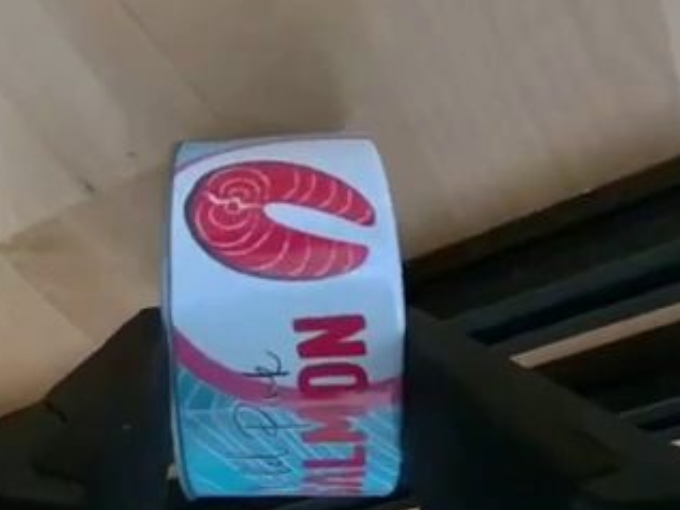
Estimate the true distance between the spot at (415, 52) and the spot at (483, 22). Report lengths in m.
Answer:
0.013 m
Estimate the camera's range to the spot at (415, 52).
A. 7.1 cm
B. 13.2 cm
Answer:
B.
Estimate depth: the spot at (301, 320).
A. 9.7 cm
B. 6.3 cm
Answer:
A.
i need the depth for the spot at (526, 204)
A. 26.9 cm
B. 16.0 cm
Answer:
B.
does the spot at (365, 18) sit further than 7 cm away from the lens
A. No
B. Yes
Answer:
B.
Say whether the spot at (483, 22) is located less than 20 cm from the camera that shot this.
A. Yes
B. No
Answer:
A.
